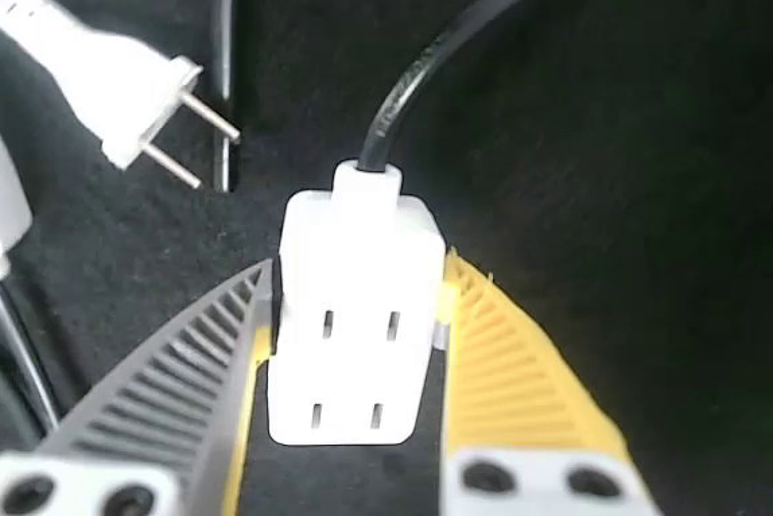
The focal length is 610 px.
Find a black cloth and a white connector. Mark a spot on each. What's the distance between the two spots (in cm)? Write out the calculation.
Black cloth: pixel (589, 152), depth ≈ 13.7 cm
White connector: pixel (361, 249), depth ≈ 11.7 cm
Difference across the image ≈ 5.5 cm
Depth difference = 13.7 − 11.7 = 2.0 cm
Straight-line distance = √(difference across the image² + depth difference²) = √(5.5² + 2.0²) = 5.9 cm
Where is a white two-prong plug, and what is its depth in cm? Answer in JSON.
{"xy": [121, 88], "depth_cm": 12.0}
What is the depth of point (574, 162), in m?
0.138
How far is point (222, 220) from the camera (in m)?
0.140
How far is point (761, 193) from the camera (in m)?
0.140
